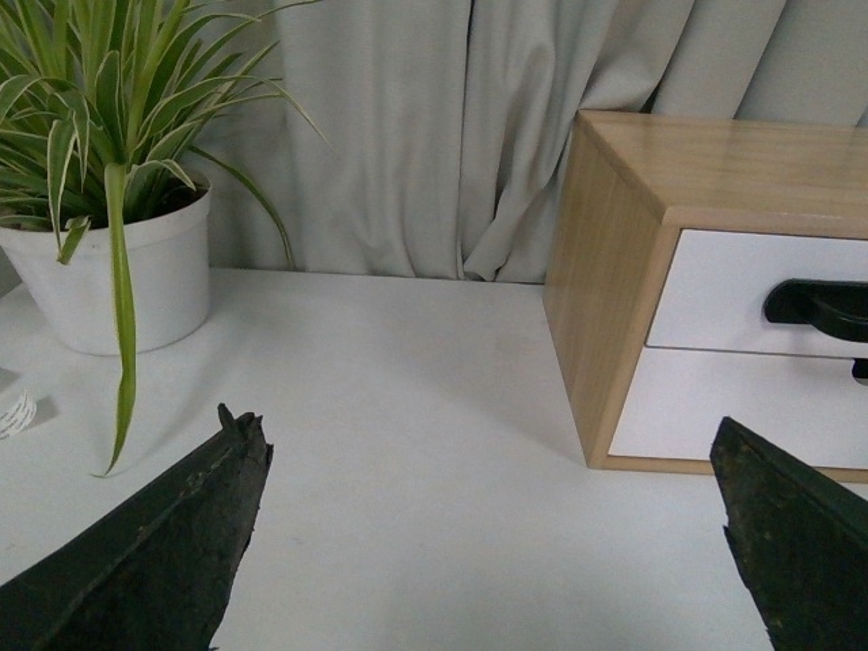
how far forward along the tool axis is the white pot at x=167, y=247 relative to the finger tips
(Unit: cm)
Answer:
35.5
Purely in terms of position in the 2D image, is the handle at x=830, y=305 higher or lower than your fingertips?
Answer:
higher
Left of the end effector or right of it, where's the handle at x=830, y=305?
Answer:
right
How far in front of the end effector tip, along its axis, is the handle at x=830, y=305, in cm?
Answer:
19.4
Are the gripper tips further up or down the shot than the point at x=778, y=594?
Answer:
up
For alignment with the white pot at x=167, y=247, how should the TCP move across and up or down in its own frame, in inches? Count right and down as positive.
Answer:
-9.2, 3.8
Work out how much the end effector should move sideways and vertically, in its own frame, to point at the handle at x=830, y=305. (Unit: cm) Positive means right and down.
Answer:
21.7, 6.9
